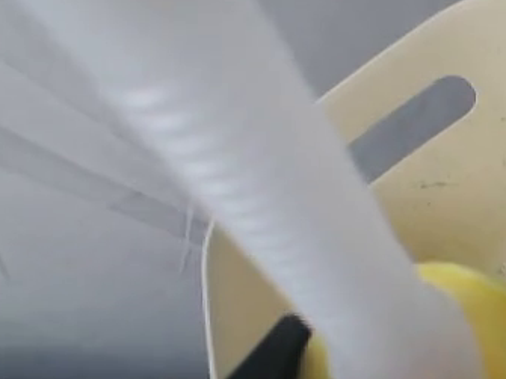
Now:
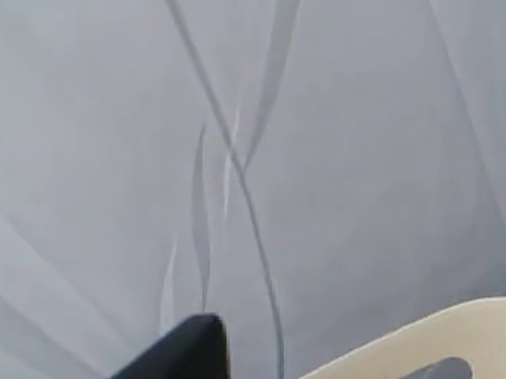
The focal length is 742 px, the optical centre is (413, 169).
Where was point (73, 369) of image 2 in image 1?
[96, 183]
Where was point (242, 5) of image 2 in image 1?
out of view
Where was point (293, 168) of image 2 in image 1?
out of view
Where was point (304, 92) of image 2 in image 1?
out of view
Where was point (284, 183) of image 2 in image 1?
out of view
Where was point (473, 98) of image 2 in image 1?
out of view
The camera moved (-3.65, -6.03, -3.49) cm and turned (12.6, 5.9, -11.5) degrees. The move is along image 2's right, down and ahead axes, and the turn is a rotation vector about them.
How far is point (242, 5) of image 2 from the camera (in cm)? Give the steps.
Match in image 1: out of view, so can't triangulate
Depth ≈ 38.9 cm
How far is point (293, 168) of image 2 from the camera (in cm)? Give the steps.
Match in image 1: out of view, so can't triangulate
Depth ≈ 44.6 cm
